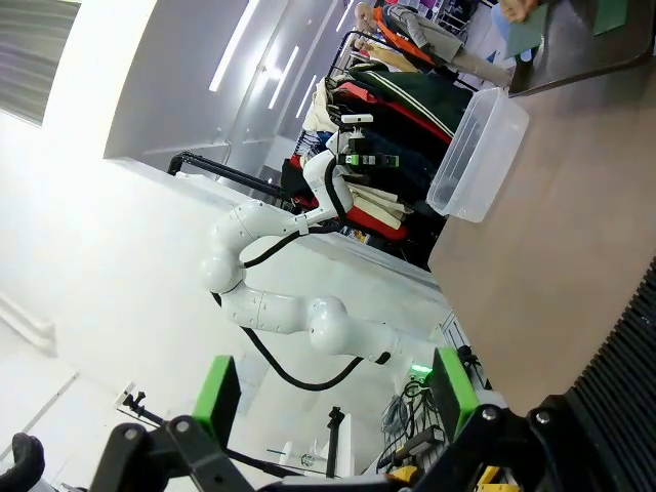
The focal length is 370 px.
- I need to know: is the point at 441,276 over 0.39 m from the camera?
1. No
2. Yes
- 2.
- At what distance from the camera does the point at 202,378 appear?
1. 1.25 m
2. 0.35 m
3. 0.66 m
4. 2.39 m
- 4.
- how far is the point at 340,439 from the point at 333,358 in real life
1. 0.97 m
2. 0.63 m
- 1.
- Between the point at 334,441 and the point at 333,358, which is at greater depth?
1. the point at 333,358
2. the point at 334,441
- 1.
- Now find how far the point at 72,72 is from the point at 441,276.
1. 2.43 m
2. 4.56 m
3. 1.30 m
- 1.
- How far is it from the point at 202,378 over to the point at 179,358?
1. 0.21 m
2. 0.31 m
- 1.
